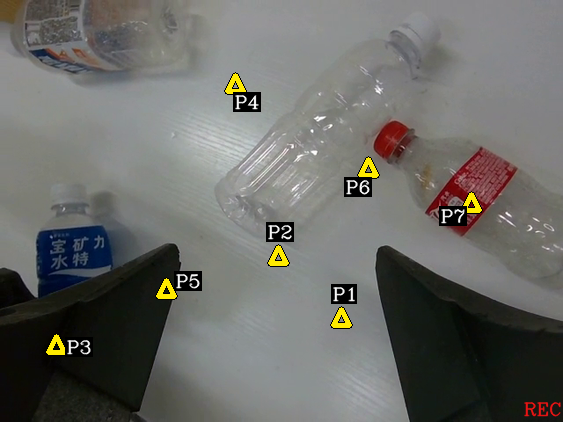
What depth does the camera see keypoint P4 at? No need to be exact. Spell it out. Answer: Thirty-four centimetres
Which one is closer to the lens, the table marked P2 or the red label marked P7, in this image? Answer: The red label
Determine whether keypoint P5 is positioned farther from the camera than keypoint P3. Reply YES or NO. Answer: YES
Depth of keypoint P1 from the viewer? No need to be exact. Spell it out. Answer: Thirty centimetres
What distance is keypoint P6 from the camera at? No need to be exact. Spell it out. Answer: Thirty centimetres
